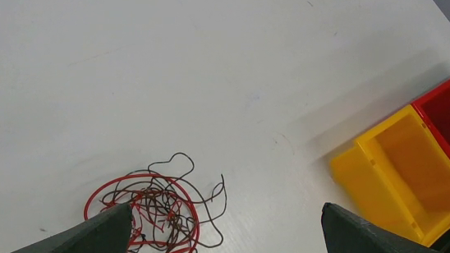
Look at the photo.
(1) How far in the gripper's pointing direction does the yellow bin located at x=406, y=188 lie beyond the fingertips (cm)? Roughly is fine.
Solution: 21
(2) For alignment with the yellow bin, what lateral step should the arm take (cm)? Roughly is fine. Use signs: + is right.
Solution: 27
